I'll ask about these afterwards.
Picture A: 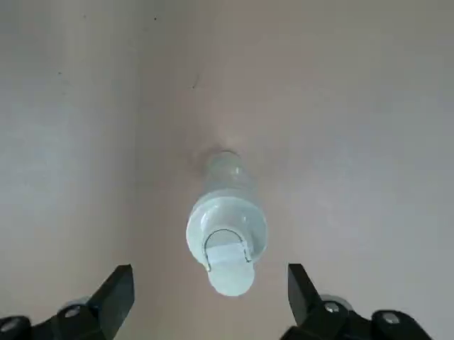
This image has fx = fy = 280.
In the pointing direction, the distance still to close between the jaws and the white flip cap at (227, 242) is 1.5 cm.
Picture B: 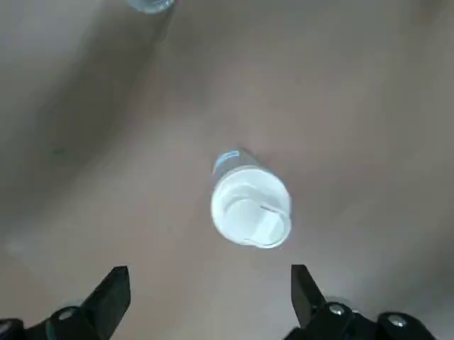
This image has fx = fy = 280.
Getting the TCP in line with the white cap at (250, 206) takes 2.4 cm to the right and 2.6 cm up.
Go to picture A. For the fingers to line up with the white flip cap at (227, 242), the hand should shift 0.8 cm to the right.
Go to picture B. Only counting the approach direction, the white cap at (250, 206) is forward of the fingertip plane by 3.7 cm.
